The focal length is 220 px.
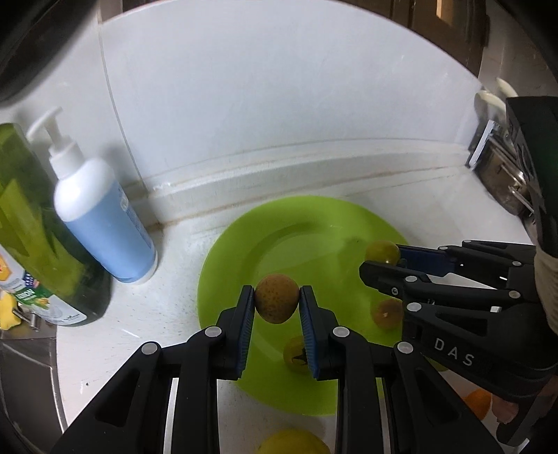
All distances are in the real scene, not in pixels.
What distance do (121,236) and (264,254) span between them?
136 mm

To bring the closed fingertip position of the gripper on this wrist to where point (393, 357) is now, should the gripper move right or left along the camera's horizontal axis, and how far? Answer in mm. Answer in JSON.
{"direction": "right", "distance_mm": 43}

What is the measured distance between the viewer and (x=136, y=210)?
8.32 inches

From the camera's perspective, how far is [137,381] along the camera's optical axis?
0.048 m

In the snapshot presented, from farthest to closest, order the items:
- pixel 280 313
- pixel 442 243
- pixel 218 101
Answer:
pixel 442 243, pixel 218 101, pixel 280 313

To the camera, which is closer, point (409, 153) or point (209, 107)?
point (209, 107)

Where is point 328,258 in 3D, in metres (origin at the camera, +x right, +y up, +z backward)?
(0.053, -0.022, -0.212)

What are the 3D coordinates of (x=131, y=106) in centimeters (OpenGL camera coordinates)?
(-13.4, 12.1, -13.7)

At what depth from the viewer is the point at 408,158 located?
1.006ft

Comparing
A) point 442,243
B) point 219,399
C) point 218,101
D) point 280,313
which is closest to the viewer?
point 280,313

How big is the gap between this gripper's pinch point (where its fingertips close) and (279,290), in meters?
0.022

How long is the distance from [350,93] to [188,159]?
20.5cm

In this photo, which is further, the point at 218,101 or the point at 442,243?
the point at 442,243

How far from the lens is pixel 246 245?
0.208 metres

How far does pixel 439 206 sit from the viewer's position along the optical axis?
0.281m

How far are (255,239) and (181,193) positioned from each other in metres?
0.100

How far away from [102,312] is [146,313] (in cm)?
6.0

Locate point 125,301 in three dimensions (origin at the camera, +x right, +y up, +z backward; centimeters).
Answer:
(-16.1, -6.8, -17.8)

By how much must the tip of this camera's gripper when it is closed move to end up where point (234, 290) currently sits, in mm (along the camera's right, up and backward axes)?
(-37, -12, -50)

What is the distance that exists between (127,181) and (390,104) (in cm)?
35.1

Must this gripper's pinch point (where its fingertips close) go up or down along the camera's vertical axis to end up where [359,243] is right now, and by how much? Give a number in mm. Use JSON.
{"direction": "up", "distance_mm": 28}

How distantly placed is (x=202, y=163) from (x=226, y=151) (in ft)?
0.098

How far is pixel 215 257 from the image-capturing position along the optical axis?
19.2 centimetres

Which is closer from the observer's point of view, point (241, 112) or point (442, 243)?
point (241, 112)

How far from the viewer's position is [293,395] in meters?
0.125

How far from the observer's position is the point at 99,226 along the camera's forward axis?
0.391ft

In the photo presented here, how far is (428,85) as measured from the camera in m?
0.208
